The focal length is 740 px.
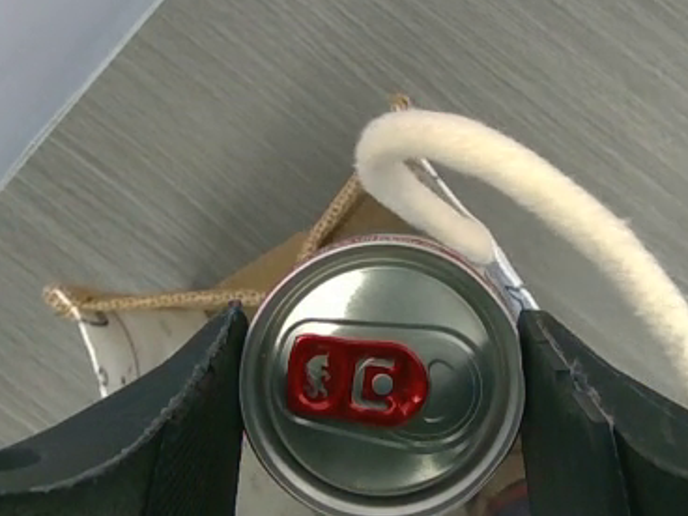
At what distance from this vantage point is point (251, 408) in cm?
13.2

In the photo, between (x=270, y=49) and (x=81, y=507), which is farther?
(x=270, y=49)

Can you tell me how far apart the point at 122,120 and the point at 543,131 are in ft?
0.706

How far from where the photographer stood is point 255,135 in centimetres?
37.8

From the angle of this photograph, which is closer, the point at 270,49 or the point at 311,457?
the point at 311,457

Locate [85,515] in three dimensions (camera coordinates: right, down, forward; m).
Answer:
(-0.023, 0.023, 0.067)

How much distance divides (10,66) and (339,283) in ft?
0.952

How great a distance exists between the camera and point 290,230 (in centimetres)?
37.3

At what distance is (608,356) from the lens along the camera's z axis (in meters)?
0.355

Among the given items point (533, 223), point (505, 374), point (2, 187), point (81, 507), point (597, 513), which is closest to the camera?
point (81, 507)

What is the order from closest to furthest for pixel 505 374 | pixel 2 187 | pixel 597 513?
1. pixel 597 513
2. pixel 505 374
3. pixel 2 187

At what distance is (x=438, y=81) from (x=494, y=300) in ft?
0.855

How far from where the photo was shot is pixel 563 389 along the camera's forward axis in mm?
104

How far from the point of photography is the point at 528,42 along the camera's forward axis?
0.370 m

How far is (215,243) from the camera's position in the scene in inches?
14.80

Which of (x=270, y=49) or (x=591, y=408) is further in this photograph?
(x=270, y=49)

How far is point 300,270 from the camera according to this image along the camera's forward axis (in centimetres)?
13.4

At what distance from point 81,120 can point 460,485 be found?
32.0 centimetres

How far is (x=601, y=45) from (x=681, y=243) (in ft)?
0.360

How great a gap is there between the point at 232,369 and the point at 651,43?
323 mm

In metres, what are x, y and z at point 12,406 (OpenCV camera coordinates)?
(-0.163, 0.073, 0.379)

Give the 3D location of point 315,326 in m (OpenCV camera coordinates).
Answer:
(-0.005, 0.012, 0.132)

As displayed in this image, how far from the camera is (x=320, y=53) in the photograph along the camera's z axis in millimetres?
378
